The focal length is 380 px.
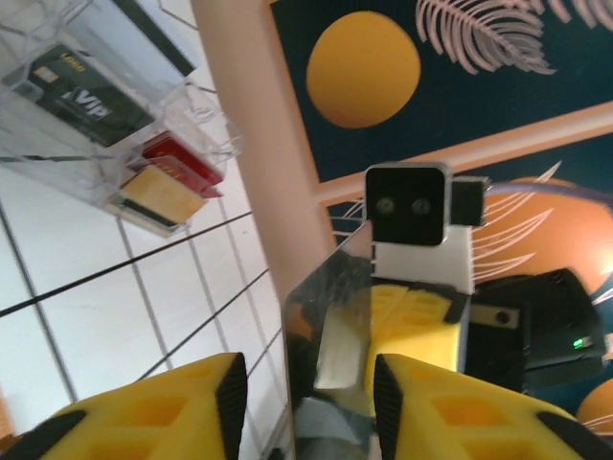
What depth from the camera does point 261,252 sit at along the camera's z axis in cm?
63.5

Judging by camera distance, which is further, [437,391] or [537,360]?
[537,360]

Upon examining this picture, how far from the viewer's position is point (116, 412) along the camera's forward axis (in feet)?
0.206

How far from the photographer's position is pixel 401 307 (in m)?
0.152

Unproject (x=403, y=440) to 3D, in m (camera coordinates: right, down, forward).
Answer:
(0.018, 0.038, 0.069)

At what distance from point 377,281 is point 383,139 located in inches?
18.42

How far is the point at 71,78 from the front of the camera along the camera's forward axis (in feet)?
0.837

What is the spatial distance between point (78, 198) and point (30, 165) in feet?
0.143

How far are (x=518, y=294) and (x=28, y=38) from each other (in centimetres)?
41.0

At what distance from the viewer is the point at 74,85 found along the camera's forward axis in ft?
0.854

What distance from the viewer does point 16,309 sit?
248mm

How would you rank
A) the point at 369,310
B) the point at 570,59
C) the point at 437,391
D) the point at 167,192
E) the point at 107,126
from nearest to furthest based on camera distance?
the point at 437,391 → the point at 369,310 → the point at 107,126 → the point at 167,192 → the point at 570,59

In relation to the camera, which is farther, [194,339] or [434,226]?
[194,339]

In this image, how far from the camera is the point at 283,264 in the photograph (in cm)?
69.6

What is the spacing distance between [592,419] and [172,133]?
780 millimetres

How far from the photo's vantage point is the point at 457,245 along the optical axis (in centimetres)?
19.8

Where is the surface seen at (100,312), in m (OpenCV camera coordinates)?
(-0.167, 0.066, 0.307)

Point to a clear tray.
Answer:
(67,168)
